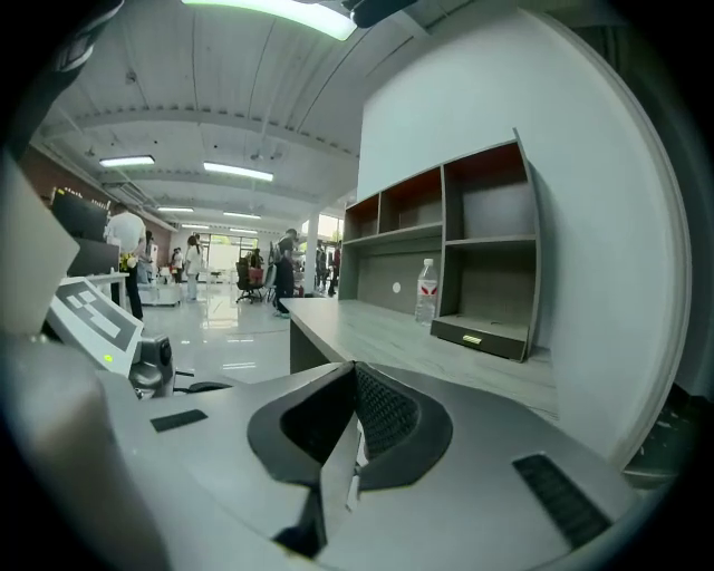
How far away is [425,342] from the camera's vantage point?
0.413 meters

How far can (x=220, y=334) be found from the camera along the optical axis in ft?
5.914

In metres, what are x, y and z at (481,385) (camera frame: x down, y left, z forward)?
(0.175, -0.208, 0.219)

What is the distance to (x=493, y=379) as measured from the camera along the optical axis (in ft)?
0.743

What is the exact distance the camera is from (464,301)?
0.517m

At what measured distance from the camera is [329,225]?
13.706 ft

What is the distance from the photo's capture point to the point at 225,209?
12.360 feet

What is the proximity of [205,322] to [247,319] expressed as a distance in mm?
661

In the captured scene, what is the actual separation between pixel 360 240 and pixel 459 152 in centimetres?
57.9

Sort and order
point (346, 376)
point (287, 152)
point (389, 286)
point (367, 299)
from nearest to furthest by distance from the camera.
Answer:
point (346, 376), point (389, 286), point (367, 299), point (287, 152)

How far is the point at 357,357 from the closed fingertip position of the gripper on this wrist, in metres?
0.244

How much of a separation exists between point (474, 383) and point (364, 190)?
110.9cm

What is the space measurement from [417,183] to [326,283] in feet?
12.526

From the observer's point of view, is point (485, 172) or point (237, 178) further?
point (237, 178)

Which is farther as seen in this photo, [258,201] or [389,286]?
[258,201]

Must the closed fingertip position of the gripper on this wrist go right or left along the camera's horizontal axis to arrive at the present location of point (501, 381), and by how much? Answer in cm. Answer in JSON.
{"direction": "right", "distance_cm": 26.0}

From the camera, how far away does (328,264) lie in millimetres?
4208

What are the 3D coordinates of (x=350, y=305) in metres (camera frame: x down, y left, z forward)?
(0.122, 0.032, 0.855)

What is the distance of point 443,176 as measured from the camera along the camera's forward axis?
460mm

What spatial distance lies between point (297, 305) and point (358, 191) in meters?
0.836

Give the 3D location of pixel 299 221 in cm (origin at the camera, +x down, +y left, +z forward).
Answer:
(-166.0, 159.4, 441.4)

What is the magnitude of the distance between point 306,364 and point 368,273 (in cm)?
60.0

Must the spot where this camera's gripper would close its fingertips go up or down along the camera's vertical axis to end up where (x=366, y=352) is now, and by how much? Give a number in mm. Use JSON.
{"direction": "down", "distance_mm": 104}

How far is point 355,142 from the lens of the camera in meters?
2.136

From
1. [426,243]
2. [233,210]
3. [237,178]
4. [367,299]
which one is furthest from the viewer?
[233,210]

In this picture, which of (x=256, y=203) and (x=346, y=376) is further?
(x=256, y=203)

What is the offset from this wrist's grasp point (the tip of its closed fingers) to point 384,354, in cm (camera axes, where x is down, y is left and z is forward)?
(10.6, -6.6, 24.2)
